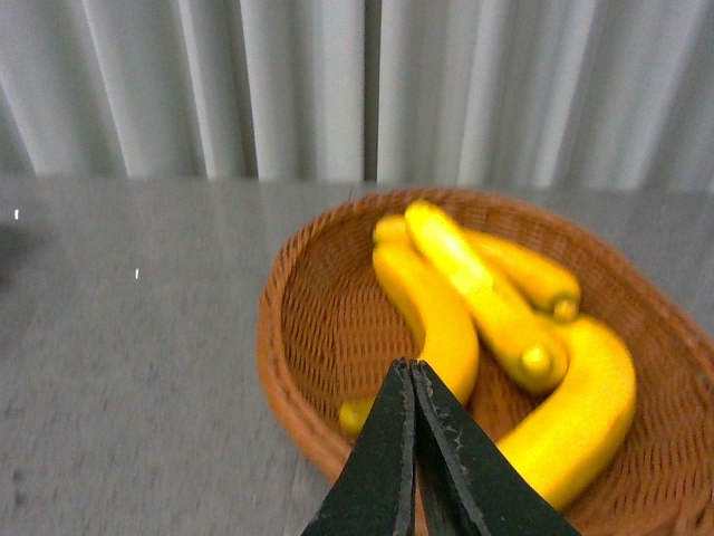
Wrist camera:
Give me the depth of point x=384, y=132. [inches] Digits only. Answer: 23.8
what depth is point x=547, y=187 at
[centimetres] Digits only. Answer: 63.8
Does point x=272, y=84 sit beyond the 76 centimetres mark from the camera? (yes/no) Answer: No.
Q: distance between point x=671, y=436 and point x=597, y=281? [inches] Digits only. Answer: 5.2
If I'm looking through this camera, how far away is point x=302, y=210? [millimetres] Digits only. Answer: 556
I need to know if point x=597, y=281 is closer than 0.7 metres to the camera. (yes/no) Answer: Yes.
